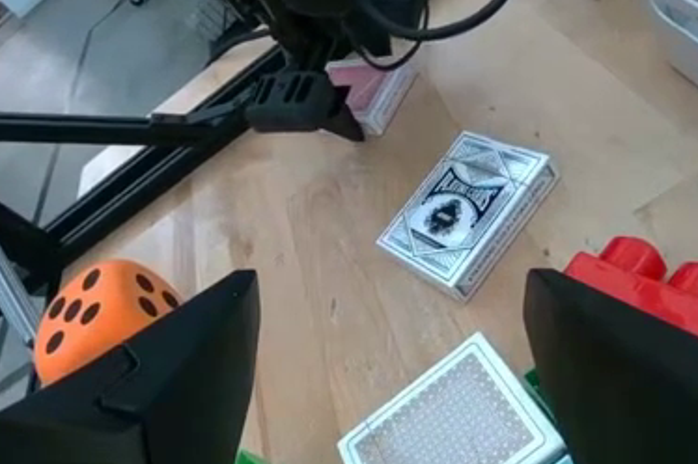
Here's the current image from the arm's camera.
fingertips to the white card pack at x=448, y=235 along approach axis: 206 millimetres.
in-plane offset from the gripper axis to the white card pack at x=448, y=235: Right: 53 millimetres / down: 85 millimetres.
